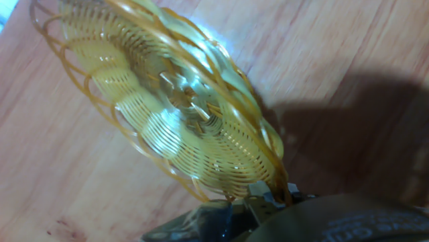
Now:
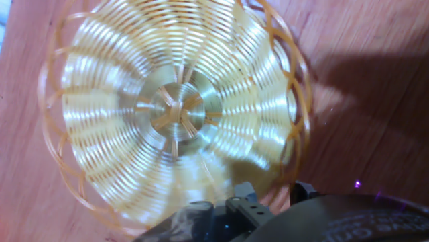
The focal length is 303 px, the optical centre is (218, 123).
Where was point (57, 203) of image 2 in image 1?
[16, 184]
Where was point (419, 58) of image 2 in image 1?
[321, 108]
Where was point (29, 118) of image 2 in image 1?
[7, 105]
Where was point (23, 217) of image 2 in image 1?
out of view
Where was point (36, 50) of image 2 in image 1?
[29, 49]
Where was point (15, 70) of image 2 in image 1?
[4, 62]
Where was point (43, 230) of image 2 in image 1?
out of view
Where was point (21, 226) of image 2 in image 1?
out of view
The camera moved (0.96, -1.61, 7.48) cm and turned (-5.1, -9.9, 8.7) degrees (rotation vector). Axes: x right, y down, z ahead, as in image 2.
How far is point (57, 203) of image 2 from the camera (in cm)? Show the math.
In image 1: (16, 184)
Lens distortion: small
With the camera's turn undone = (16, 184) rotated by (5.1, 9.9, -8.7) degrees = (95, 175)
Disparity in x = 95 - 57 = 38 px
Pixels from centre = 95 - 218 = -123 px
Depth = (focal length · move right - pixels from centre · move ahead) / disparity = (303 · 0.96 - (-123) · 7.48) / 38 = (290.88 - (-920.04)) / 38 = 1210.92 / 38 = 31.9 cm
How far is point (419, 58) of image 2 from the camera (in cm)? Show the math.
In image 1: (321, 108)
Lens distortion: small
With the camera's turn undone = (321, 108) rotated by (5.1, 9.9, -8.7) degrees = (379, 57)
Disparity in x = 379 - 419 = -40 px
Pixels from centre = 379 - 218 = 161 px
Depth = (focal length · move right - pixels from centre · move ahead) / disparity = (303 · 0.96 - 161 · 7.48) / (-40) = (290.88 - 1204.28) / (-40) = -913.4 / (-40) = 22.8 cm
